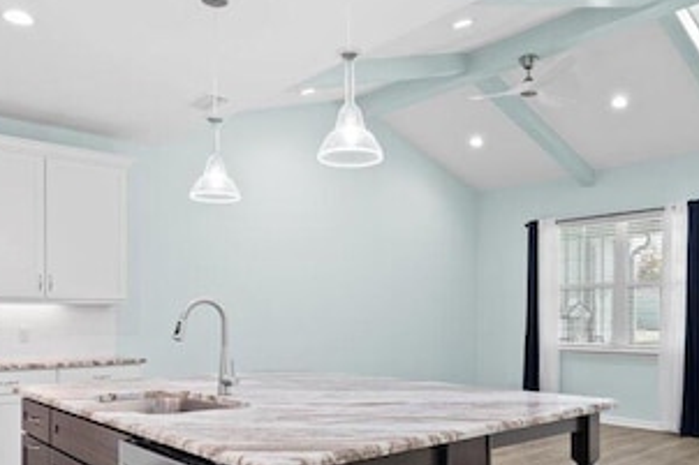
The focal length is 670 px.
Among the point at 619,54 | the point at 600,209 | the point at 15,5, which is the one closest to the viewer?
the point at 15,5

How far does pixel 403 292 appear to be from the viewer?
26.0 feet

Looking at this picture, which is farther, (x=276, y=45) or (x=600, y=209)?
(x=600, y=209)

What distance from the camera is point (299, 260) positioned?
6.96m

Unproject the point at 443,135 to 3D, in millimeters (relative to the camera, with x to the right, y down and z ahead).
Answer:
(1117, -1108, 7997)

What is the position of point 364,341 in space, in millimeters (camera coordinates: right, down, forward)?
(181, 1258, 7495)

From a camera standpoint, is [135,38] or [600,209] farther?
[600,209]

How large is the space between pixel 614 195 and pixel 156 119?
4.96 metres

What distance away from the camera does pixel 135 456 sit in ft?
5.92

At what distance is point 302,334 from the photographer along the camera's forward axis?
6.90 meters

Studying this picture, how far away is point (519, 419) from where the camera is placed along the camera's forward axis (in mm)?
1936

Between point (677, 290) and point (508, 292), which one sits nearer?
point (677, 290)

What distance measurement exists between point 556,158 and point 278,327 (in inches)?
139

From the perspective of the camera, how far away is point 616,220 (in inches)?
291

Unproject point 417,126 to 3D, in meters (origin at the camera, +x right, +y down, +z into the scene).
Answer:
(0.81, -1.21, 7.99)

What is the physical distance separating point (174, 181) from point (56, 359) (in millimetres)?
1824

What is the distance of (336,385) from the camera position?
9.22 ft

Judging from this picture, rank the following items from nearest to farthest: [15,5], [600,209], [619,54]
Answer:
[15,5]
[619,54]
[600,209]

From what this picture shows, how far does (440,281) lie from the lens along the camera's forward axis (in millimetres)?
8385

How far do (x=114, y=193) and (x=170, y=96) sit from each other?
3.26ft

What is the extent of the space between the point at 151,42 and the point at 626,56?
164 inches

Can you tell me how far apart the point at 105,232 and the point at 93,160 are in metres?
0.52

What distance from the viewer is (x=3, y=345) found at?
4797mm
